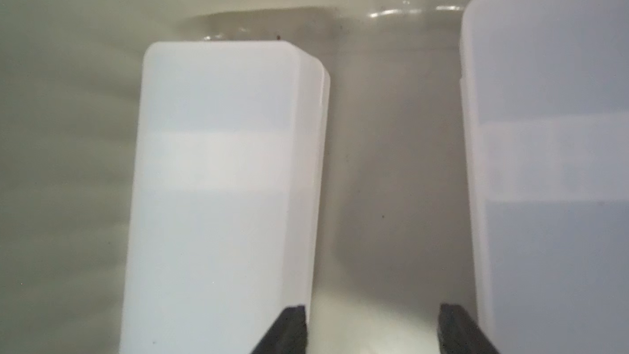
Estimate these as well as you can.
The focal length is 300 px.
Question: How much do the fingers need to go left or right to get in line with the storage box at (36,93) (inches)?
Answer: 4.5 in to the left

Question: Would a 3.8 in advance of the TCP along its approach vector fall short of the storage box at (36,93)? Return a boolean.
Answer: False

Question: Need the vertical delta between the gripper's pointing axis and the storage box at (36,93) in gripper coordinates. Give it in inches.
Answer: 2.3 in up

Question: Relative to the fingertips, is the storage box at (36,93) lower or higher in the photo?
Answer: Higher

